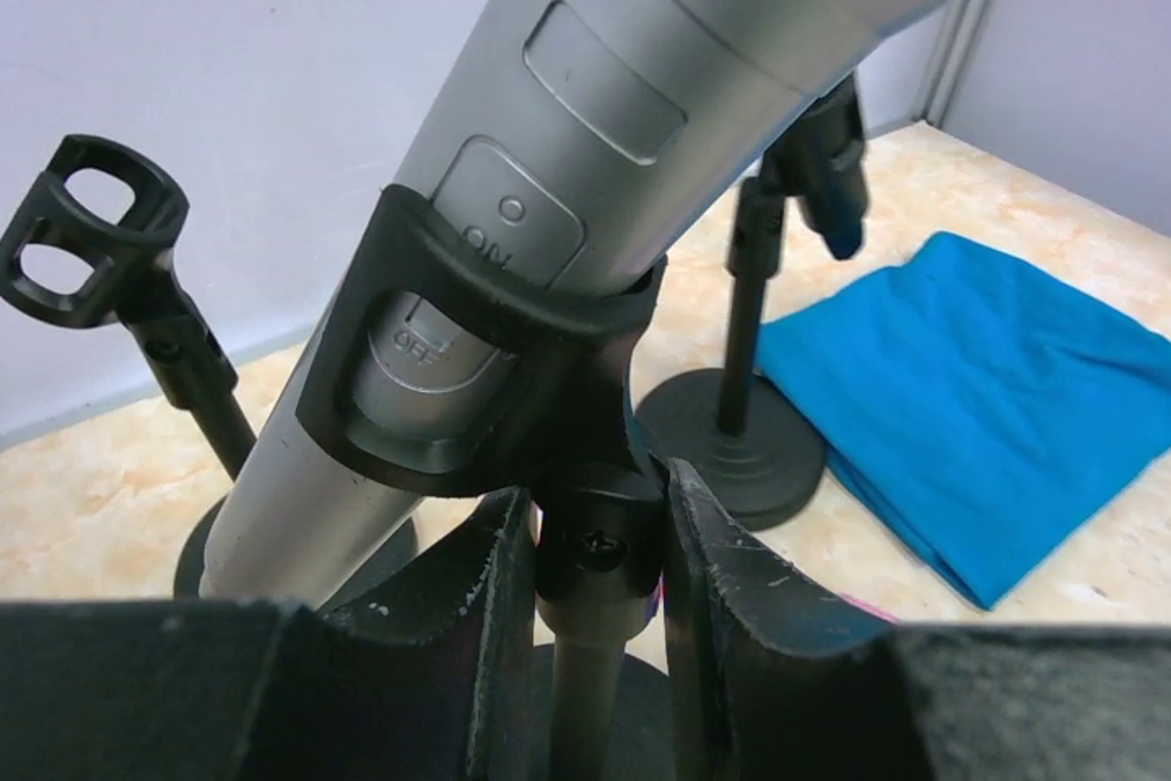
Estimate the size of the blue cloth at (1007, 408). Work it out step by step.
Actual span ≈ 20.9 cm
Opposite edges: (882, 269), (1097, 508)
Span in pixels = √((1097 - 882)² + (508 - 269)²) = 321 px
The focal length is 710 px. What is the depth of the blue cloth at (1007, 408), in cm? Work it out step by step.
Distance from the camera = focal length · actual span / span in pixels = 710 · 20.9 / 321 = 46.2 cm
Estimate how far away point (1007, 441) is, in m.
0.40
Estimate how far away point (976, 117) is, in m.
0.75
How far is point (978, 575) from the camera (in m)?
0.34
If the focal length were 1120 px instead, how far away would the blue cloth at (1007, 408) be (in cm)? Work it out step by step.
Distance from the camera = focal length · actual span / span in pixels = 1120 · 20.9 / 321 = 72.9 cm
